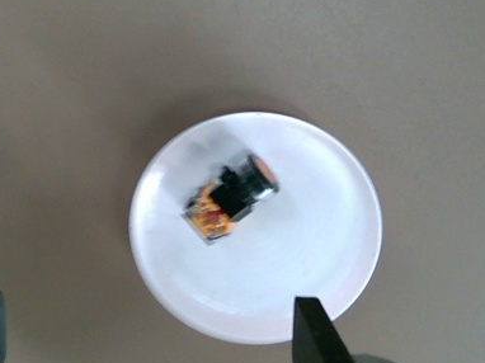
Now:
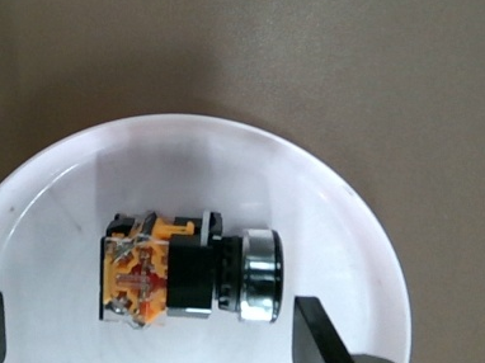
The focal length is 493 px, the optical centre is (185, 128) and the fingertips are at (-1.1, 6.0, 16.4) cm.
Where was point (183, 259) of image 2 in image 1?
[220, 196]
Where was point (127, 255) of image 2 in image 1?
[199, 212]
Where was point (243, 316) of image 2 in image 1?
[261, 199]
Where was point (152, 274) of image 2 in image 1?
[214, 211]
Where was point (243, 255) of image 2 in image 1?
[241, 176]
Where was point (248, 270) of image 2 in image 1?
[247, 182]
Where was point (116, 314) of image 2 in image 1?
[214, 238]
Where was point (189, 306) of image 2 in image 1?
[238, 212]
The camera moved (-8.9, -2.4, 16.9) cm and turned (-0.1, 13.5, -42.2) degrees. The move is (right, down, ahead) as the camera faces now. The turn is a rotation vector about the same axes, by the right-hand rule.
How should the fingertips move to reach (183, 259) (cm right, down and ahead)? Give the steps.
Same point in image 1: (220, 196)
Lens distortion: small
Corrected for the turn = (220, 196) rotated by (0.1, -13.5, 42.2) degrees = (57, 161)
Disparity in x = 57 - 183 = -126 px
Pixels from centre = 57 - 185 = -128 px
Depth = (focal length × move right - pixels from centre × move ahead) / disparity = (493 × (-8.9) - (-128) × 16.9) / (-126) = (-4387.7 - (-2163.2)) / (-126) = -2224.5 / (-126) = 17.7 cm
Right of the camera = (x - centre x) × depth / focal length = (183 - 185) × 17.7 / 493 = -0.1 cm
Down from the camera = (y - centre y) × depth / focal length = (259 - 128) × 17.7 / 493 = 4.7 cm
From the fingertips = (right, down, depth) - fingertips = (-0.1, 4.7, 17.7) - (-1.1, 6.0, 16.4) = (1.0, -1.3, 1.3) cm
Between the fingers? maybe
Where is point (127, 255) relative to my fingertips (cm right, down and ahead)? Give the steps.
Same point in image 1: (199, 212)
Lens distortion: small
Corrected for the turn = (199, 212) rotated by (0.1, -13.5, 42.2) degrees = (29, 159)
Disparity in x = 29 - 127 = -98 px
Pixels from centre = 29 - 185 = -156 px
Depth = (focal length × move right - pixels from centre × move ahead) / disparity = (493 × (-8.9) - (-156) × 16.9) / (-98) = (-4387.7 - (-2636.4)) / (-98) = -1751.3 / (-98) = 17.9 cm
Right of the camera = (x - centre x) × depth / focal length = (127 - 185) × 17.9 / 493 = -2.1 cm
Down from the camera = (y - centre y) × depth / focal length = (255 - 128) × 17.9 / 493 = 4.6 cm
From the fingertips = (right, down, depth) - fingertips = (-2.1, 4.6, 17.9) - (-1.1, 6.0, 16.4) = (-1.0, -1.4, 1.5) cm
Between the fingers? no
